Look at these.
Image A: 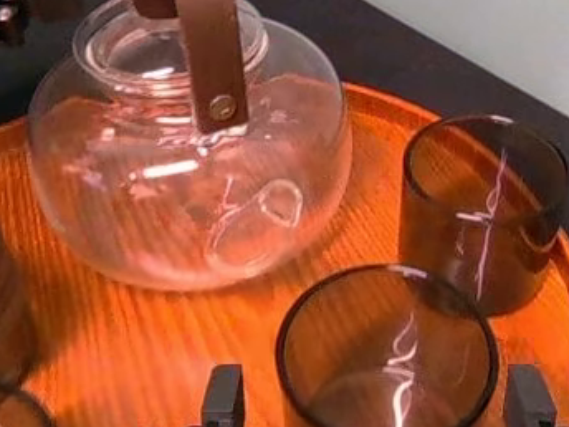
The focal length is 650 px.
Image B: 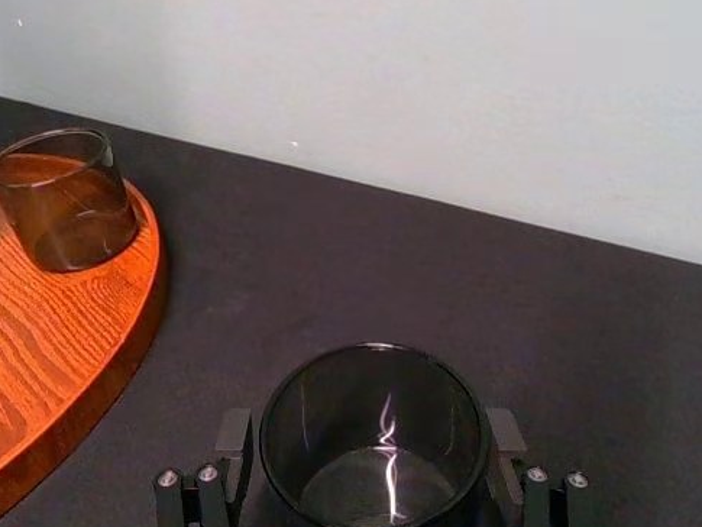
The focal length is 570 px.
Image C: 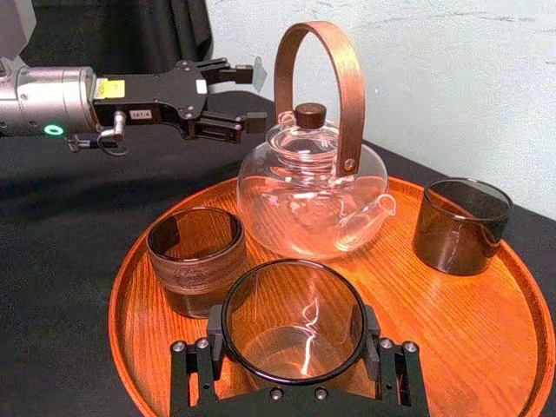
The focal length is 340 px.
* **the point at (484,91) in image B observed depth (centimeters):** 32.6
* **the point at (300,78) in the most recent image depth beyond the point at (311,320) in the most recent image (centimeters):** 45.7
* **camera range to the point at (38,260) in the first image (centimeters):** 31.7
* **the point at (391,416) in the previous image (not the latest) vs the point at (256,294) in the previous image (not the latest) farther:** point at (256,294) in the previous image (not the latest)
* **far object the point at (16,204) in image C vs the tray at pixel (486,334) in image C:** point at (16,204) in image C
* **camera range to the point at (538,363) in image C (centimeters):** 21.6
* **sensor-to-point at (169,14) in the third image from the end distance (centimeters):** 25.9
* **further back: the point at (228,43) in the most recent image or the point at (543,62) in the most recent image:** point at (228,43) in the most recent image
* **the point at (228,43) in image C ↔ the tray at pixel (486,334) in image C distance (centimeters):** 84.8
